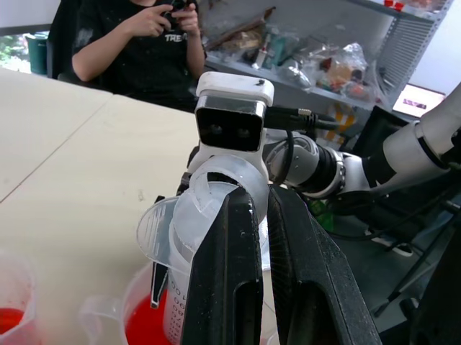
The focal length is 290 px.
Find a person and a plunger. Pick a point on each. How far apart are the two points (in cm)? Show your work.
Person: pixel (143, 44), depth: about 94.0 cm
Plunger: pixel (215, 184), depth: about 13.1 cm
Offset in the image plane: about 52.5 cm
Depth offset = 94.0 - 13.1 = 80.9 cm
Straight-line distance = sqrt(offset in the image plane^2 + depth offset^2) = sqrt(52.5^2 + 80.9^2) = 96.4 cm
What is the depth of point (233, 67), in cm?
140.3
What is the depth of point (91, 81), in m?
0.939
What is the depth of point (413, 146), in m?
0.304
